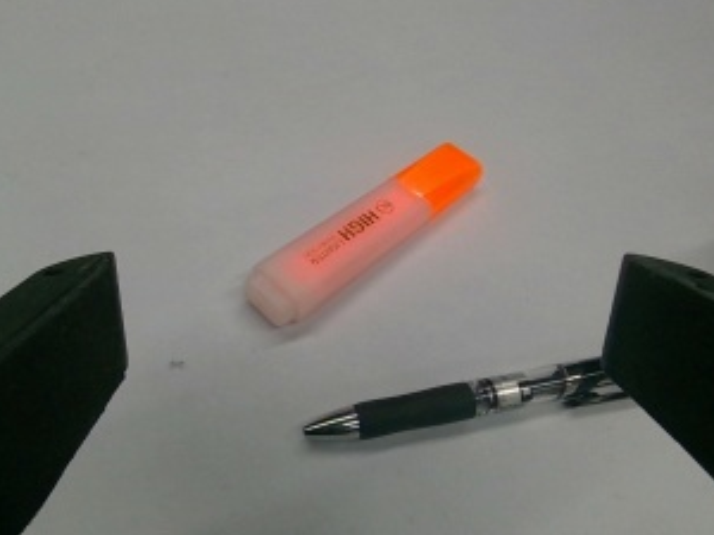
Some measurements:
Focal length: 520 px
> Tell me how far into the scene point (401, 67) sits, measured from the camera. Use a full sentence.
As far as I can tell, point (401, 67) is 29.2 cm from the camera.
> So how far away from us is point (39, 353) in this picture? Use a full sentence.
The camera depth at point (39, 353) is 6.5 cm.
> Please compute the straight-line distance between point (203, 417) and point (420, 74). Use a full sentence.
The direct distance between point (203, 417) and point (420, 74) works out to 22.0 cm.
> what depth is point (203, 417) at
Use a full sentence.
Along the camera's viewing axis, point (203, 417) is 15.7 cm out.
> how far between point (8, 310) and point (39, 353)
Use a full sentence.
The Euclidean distance from point (8, 310) to point (39, 353) measures 0.8 cm.
